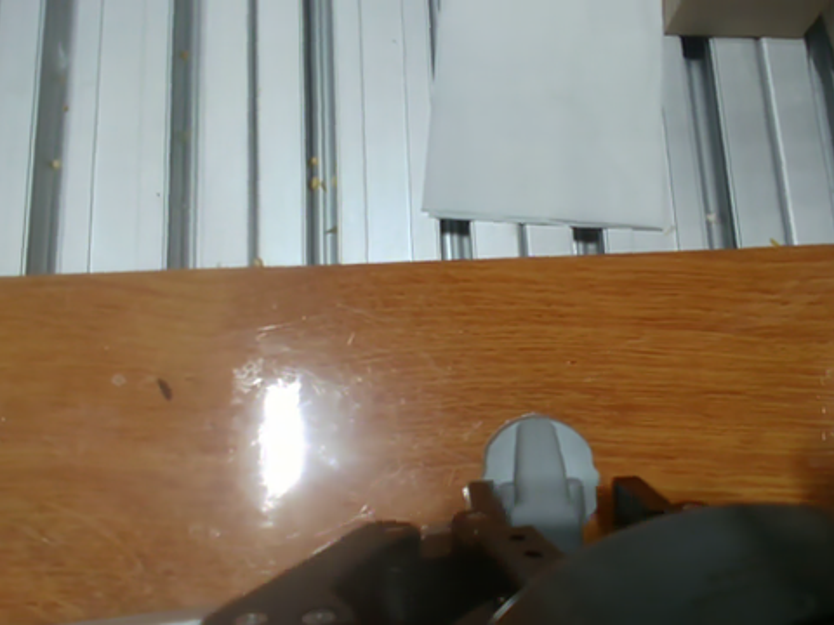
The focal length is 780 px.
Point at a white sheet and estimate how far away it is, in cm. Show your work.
Pixel: (551, 105)
Edge pixels: (431, 115), (661, 115)
Apparent span = 661 − 431 = 230 px
True span ≈ 8.1 cm
Distance from the camera = focal length × true span / apparent span = 780 × 8.1 / 230 = 27.5 cm
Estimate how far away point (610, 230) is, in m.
0.268
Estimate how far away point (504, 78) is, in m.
0.277
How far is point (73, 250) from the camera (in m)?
0.258
